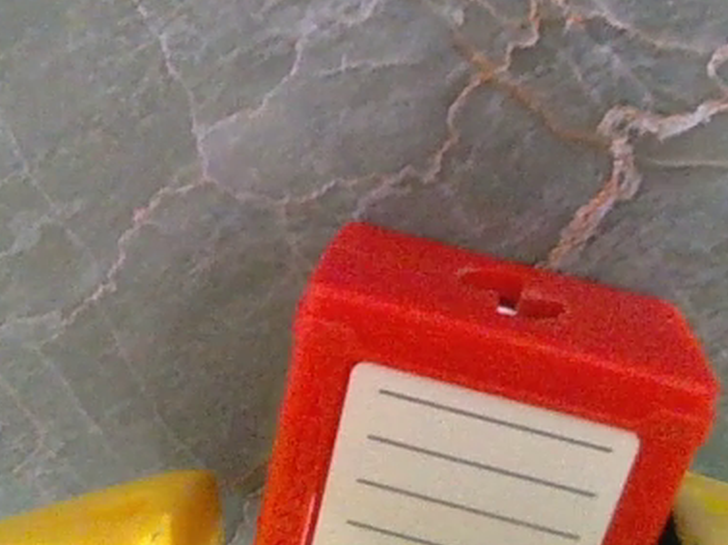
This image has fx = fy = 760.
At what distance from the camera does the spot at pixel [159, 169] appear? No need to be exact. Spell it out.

eighty-eight millimetres

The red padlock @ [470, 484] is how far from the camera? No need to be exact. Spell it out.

seventy-two millimetres

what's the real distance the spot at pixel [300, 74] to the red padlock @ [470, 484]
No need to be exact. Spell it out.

forty-five millimetres

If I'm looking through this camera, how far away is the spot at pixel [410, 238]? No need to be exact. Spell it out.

eighty-four millimetres

